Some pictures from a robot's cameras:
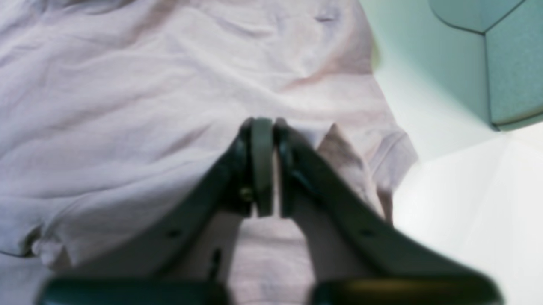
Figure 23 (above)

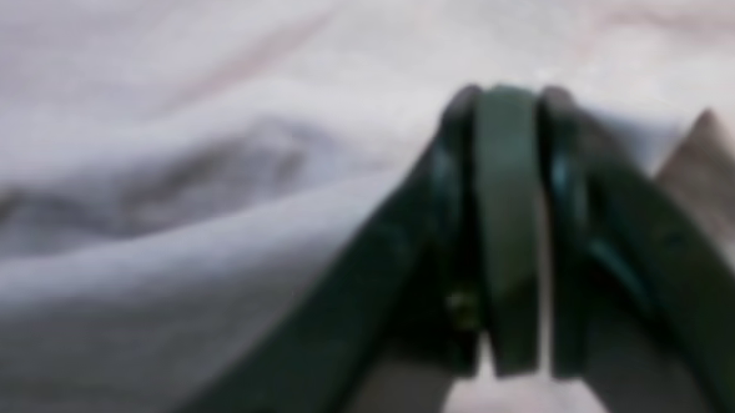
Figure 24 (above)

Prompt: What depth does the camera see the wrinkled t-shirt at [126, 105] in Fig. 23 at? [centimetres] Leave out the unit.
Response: 18.3

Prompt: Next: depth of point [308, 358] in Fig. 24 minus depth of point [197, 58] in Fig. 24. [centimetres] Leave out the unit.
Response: -13.4

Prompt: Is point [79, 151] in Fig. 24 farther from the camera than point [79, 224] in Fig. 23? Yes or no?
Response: yes

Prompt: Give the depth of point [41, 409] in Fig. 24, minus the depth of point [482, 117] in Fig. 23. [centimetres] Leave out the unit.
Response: -3.8

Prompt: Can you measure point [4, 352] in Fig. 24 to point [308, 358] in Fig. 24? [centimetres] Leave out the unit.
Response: 13.7

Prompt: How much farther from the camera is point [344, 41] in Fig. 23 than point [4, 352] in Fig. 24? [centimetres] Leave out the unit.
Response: 3.5

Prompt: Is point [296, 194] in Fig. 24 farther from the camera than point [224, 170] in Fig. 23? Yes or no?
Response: yes

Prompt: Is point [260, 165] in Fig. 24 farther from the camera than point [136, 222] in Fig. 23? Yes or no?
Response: yes

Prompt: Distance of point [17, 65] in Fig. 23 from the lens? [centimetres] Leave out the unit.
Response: 18.5

